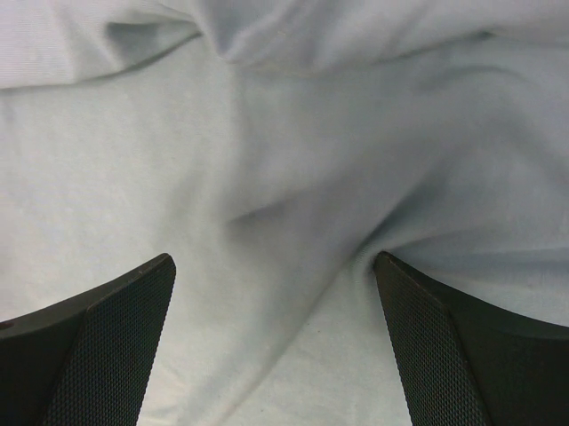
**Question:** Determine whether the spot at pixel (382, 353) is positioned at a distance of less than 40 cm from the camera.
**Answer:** yes

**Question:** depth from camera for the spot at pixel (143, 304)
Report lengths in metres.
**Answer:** 0.118

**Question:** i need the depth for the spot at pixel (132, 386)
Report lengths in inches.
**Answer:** 4.3

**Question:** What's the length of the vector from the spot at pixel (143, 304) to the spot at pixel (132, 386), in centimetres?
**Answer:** 2.5

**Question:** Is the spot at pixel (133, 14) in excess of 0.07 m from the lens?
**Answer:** yes

